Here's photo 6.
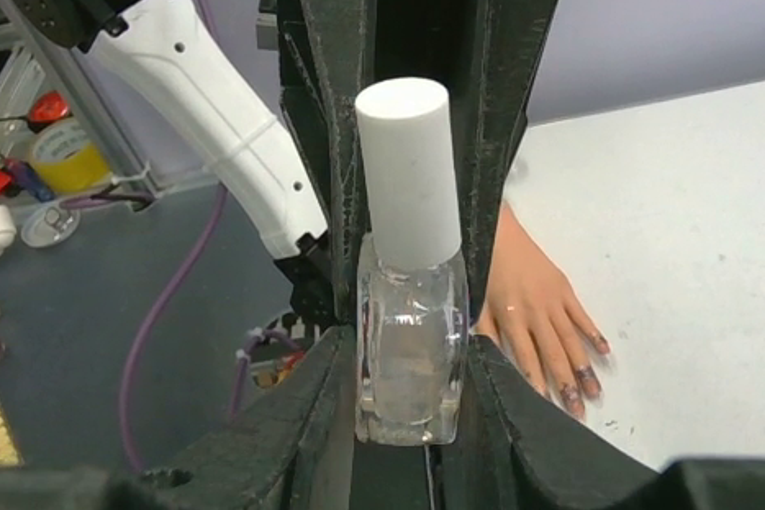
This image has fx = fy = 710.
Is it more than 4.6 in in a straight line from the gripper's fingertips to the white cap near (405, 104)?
No
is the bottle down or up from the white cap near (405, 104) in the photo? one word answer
Down
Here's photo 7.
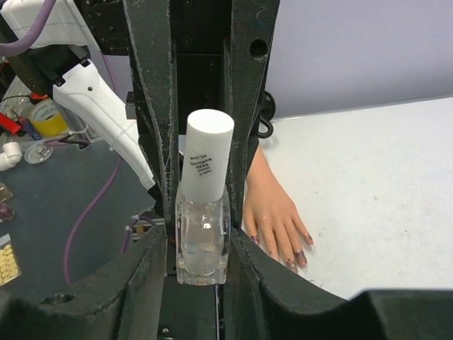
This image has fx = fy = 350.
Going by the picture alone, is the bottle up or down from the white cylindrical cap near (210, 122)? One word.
Down
